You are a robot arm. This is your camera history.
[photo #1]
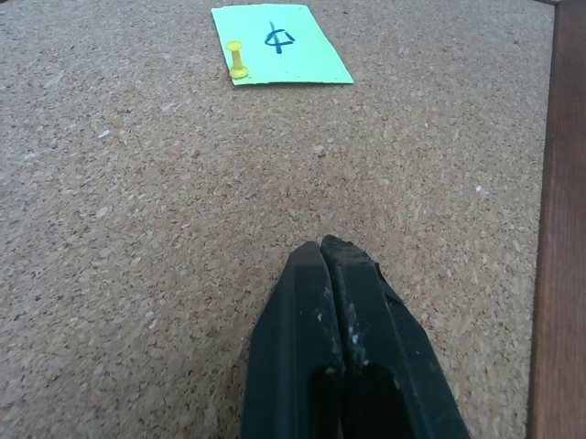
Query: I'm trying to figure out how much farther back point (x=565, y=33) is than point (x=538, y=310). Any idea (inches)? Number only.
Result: 3.9
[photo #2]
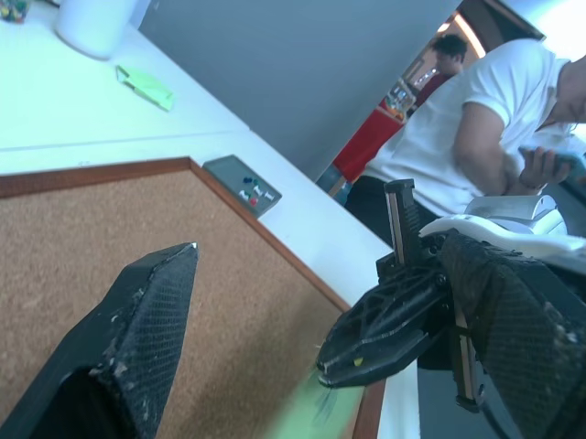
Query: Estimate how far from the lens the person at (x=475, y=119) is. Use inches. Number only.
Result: 34.1
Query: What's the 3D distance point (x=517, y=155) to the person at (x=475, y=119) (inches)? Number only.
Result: 5.7
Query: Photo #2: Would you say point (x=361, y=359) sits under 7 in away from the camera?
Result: Yes
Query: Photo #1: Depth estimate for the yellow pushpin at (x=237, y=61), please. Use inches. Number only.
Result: 5.7
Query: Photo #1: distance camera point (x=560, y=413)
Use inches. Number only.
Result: 3.3
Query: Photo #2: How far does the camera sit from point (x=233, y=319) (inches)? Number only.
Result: 10.0
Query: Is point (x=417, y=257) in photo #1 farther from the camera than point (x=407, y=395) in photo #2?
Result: No
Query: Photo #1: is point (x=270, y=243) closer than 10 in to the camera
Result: Yes
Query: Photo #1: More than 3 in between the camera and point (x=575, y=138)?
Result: Yes
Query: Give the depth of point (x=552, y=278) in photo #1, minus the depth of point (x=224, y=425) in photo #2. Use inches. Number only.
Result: -3.3
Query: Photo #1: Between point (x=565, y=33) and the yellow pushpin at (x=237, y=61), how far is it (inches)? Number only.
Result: 7.4
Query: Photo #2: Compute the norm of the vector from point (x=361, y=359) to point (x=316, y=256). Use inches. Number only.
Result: 12.6
